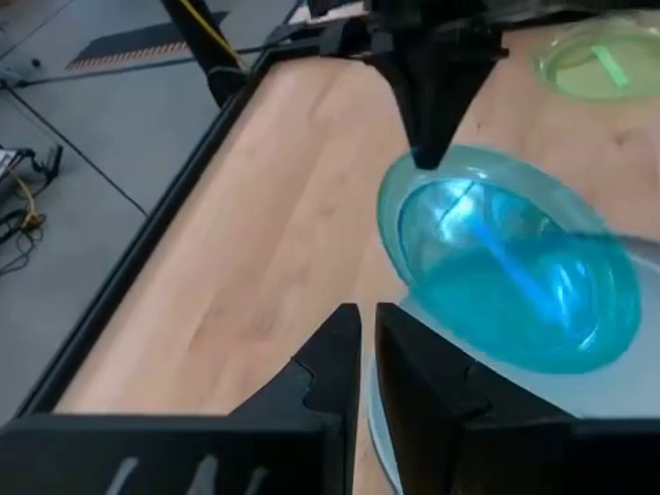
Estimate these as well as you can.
The surface at (47, 355) is at a depth of 1.71 metres.
The depth of the surface at (98, 168) is 2.54 metres.
The depth of the surface at (165, 129) is 2.59 metres.
The distance between the camera and the surface at (182, 121) comes out to 2.59 metres.
